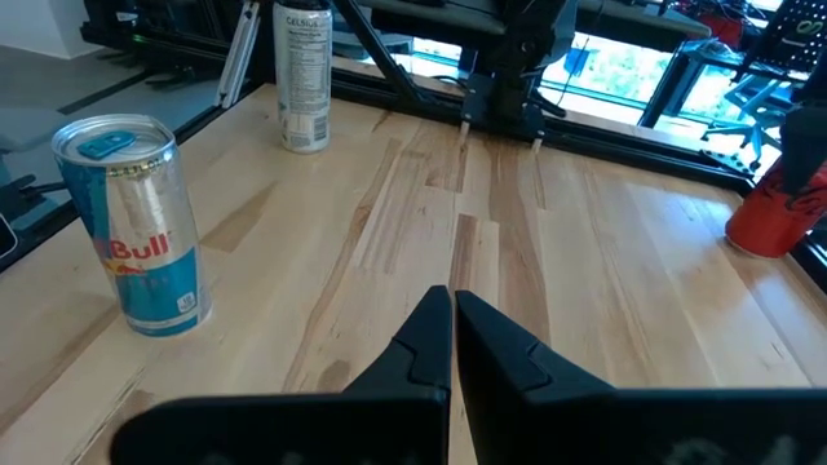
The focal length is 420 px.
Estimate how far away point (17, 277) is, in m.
0.293
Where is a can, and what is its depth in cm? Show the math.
Location: (297, 34)
Edge pixels: (277, 76), (330, 76)
Apparent size = 330 - 277 = 53 px
Real size ≈ 5.4 cm
Depth = focal length · real size / apparent size = 420 · 5.4 / 53 = 42.8 cm
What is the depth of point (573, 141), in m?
0.617
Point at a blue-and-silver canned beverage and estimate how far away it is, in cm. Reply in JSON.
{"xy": [116, 149], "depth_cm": 20.8}
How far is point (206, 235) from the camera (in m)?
0.357
